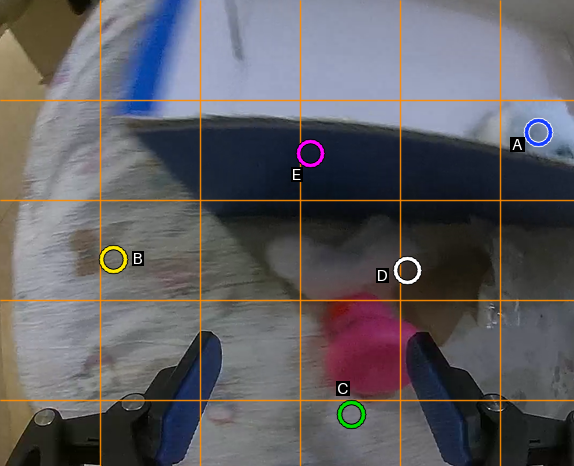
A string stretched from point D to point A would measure 4.5 inches.
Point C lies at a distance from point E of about 5.1 inches.
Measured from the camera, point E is 3.3 inches away.
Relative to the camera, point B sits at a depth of 6.8 inches.
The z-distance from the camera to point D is 6.8 inches.
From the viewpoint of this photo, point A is 5.5 inches away.
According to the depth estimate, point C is 5.7 inches from the camera.
